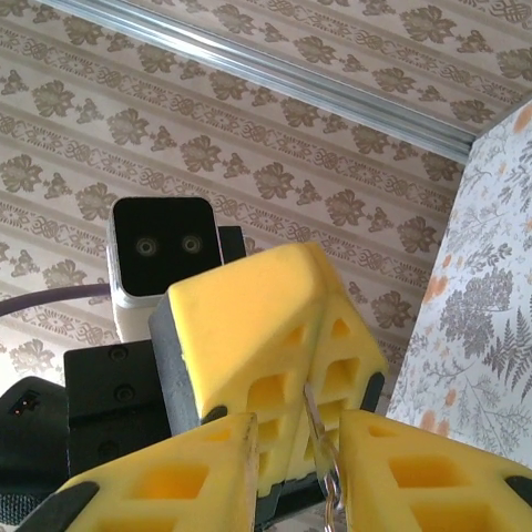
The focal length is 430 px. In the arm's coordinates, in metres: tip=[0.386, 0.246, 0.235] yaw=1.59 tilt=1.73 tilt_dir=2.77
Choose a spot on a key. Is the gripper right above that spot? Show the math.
Key: pixel (320, 449)
Going straight down, the gripper lands at: (299, 430)
Gap right in the image ≈ -0.007 m (measured parallel to the ground, though from here the point appears right of the landing spot)
Gap up in the image ≈ 0.013 m (measured parallel to the ground, though from here the point appears below the landing spot)
Image right, in the arm's axes = (cos(yaw), sin(yaw)) = (cos(1.59), sin(1.59)) = (-0.019, 1.000)
Image up, in the arm's axes = (-sin(yaw), cos(yaw)) = (-1.000, -0.019)
Move = gap right × image right + gap up × image up = -0.007 × (-0.019, 1.000) + 0.013 × (-1.000, -0.019) = (-0.013, -0.007) m
Target = tip + move = (0.386, 0.246) + (-0.013, -0.007) = (0.373, 0.239) m
Length of the move = √((-0.013)² + (-0.007)²) = 0.015 m
Lined up (within 0.02 m)? 0.015 < 0.02, so yes
